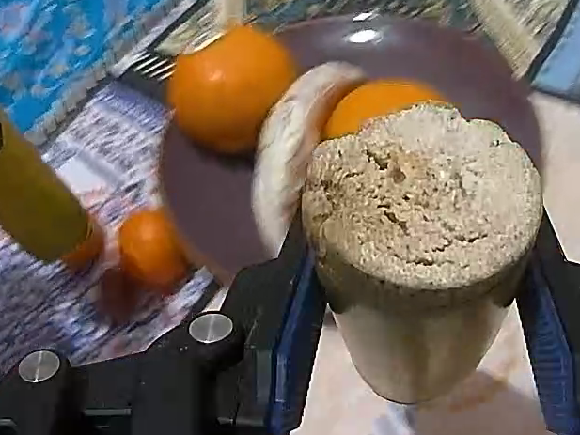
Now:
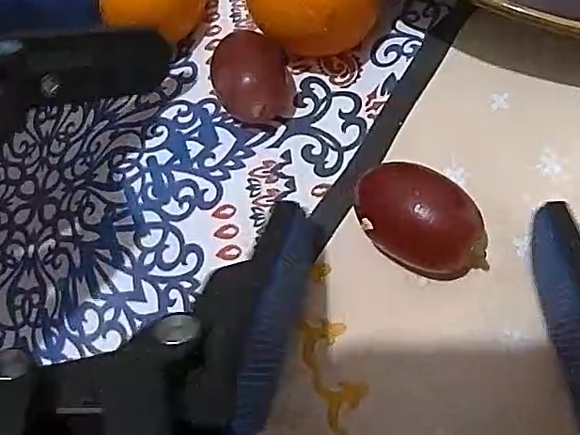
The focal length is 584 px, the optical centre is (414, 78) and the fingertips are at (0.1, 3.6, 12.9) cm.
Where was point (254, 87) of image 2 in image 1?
[117, 300]
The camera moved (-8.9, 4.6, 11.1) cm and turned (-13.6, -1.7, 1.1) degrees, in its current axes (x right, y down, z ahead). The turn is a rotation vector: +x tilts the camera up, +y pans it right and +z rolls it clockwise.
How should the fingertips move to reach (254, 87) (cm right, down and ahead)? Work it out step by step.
In image 1: (117, 300)
Lens distortion: too large to triangulate
Estimated depth ≈ 13.6 cm
Right of the camera = (x − centre x) × depth ÷ focal length = (254 − 414) × 13.6 ÷ 584 = -3.7 cm
Down from the camera = (y − centre y) × depth ÷ focal length = (87 − 78) × 13.6 ÷ 584 = 0.2 cm
Offset = (right, down, depth) − fingertips = (-3.7, 0.2, 13.6) − (0.1, 3.6, 12.9) = (-3.8, -3.4, 0.7) cm
Between the fingers? no
